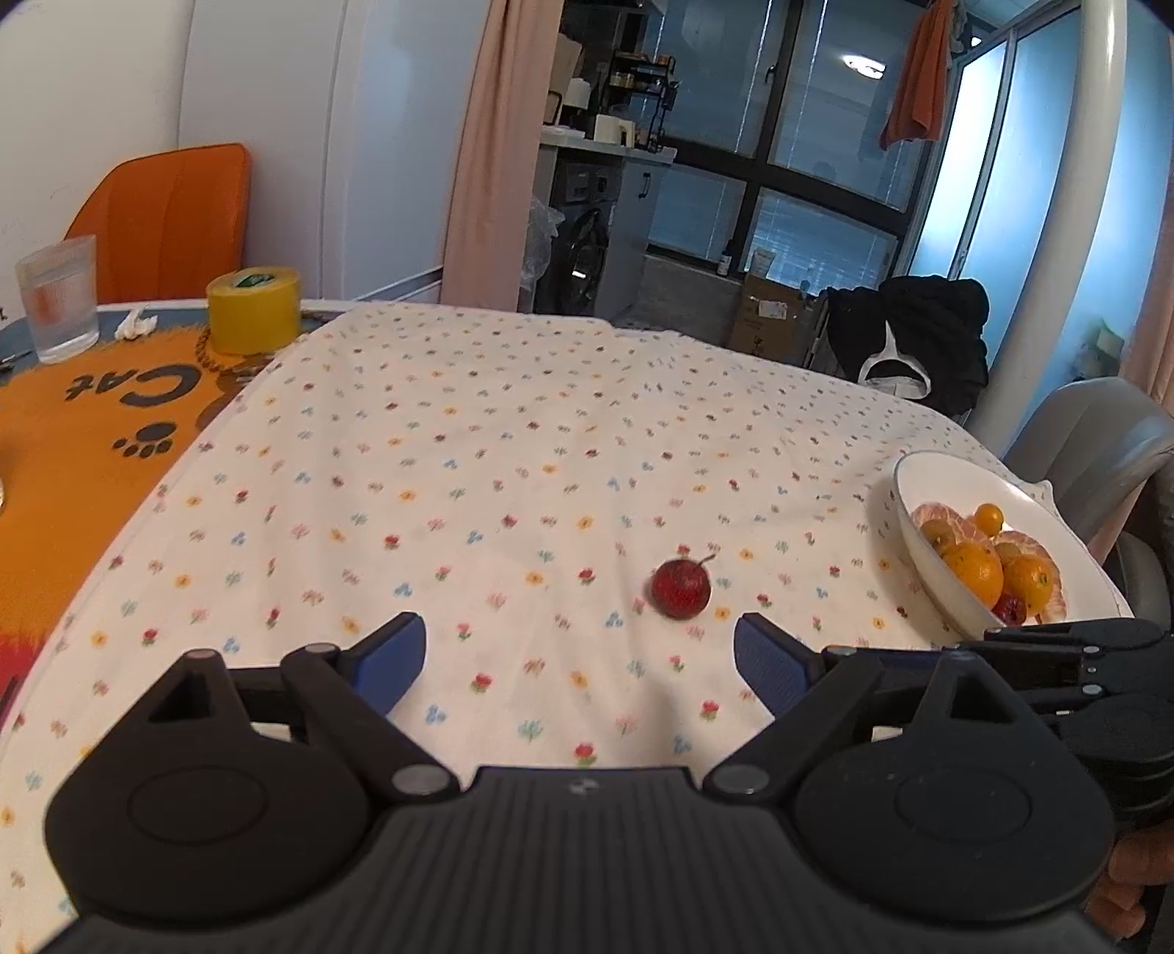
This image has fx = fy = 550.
To keep the part of the white plate near (927, 475) in view, which half of the photo should you cover, the right or left?
=> Left
Which of the small dark-red fruit near (679, 588) or the larger orange near (980, 571) would come nearer the other if slid leftward in the camera's view?
=> The larger orange
